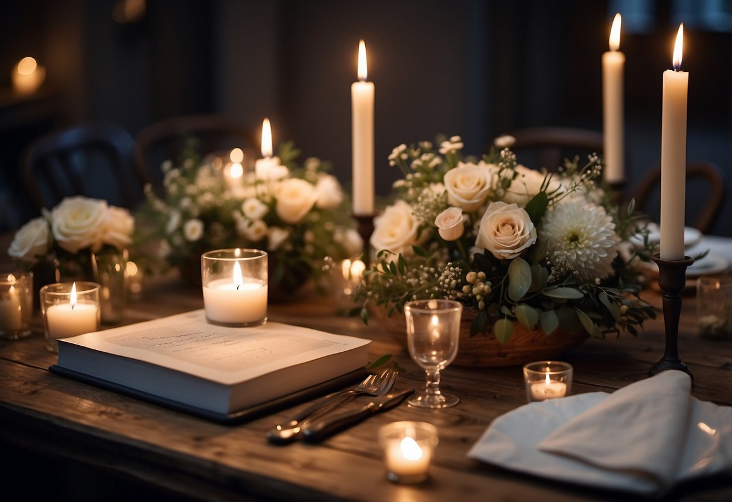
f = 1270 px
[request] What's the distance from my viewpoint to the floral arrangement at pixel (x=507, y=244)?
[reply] around 131.5 centimetres
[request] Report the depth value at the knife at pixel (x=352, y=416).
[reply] around 120.2 centimetres
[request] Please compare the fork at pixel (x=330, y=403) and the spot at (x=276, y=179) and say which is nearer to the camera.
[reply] the fork at pixel (x=330, y=403)
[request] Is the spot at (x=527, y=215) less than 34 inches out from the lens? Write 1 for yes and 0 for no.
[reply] 0
